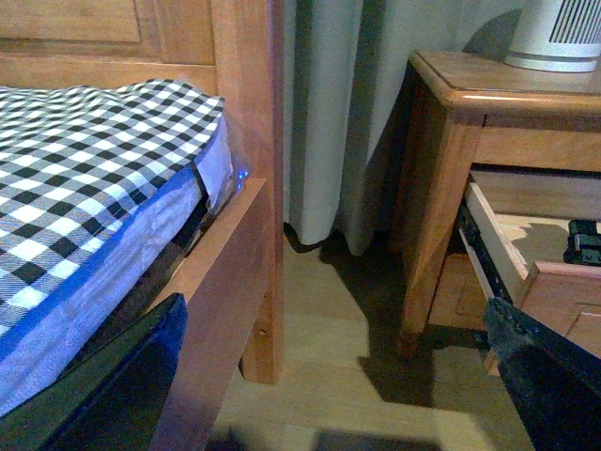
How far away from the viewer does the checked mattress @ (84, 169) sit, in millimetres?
Maybe 223 millimetres.

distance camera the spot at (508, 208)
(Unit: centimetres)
Approximately 49.3 centimetres.

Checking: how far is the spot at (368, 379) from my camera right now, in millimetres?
The camera is 662 millimetres from the spot at (368, 379).

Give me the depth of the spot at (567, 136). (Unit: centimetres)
Roughly 43.4 centimetres from the viewpoint.

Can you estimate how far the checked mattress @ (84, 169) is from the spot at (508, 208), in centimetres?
Around 48.6 centimetres, point to point.

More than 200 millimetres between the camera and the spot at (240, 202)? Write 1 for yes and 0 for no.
1

